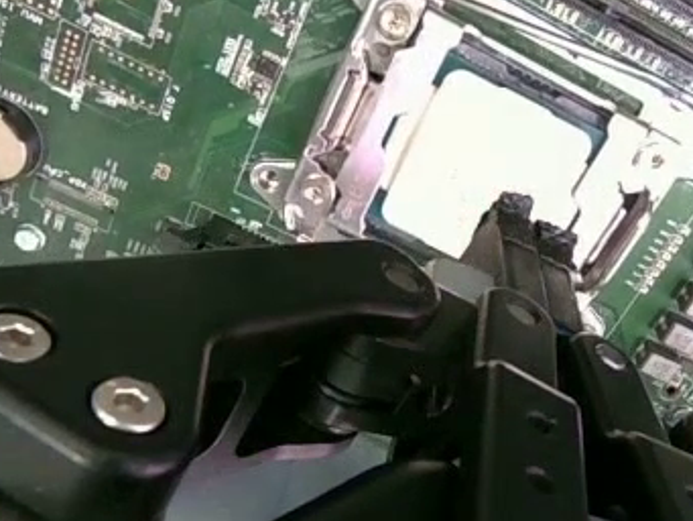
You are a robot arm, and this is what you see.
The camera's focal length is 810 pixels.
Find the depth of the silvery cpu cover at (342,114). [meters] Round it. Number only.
0.19
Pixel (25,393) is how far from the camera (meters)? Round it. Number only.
0.07
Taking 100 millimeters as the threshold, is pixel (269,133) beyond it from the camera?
yes
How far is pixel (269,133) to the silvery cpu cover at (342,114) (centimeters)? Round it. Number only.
2
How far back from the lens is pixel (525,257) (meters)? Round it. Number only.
0.14
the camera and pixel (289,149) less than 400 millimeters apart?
yes
